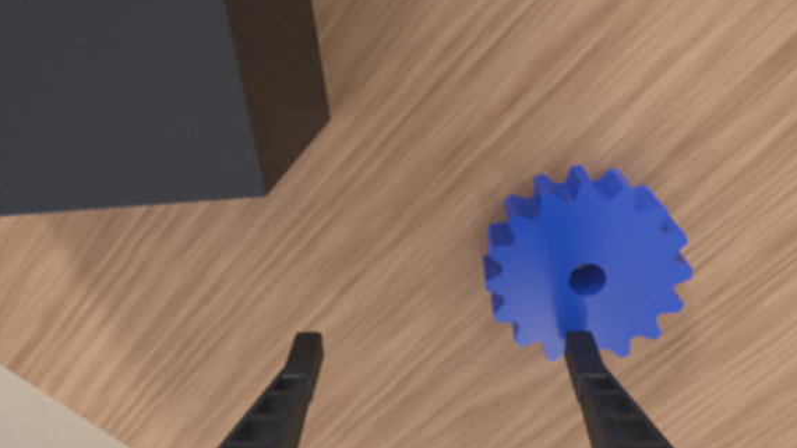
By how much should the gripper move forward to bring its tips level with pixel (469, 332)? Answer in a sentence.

The along-axis distance from the fingertips to pixel (469, 332) works out to 2.0 centimeters.

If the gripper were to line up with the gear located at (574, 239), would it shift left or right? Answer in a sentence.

Relative to my fingers, the gear located at (574, 239) is on my right.

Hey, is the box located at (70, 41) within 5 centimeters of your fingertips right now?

no

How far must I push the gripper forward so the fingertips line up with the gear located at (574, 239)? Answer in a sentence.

Along the tool axis, the gear located at (574, 239) sits beyond the tool tip by 0.6 centimeters.

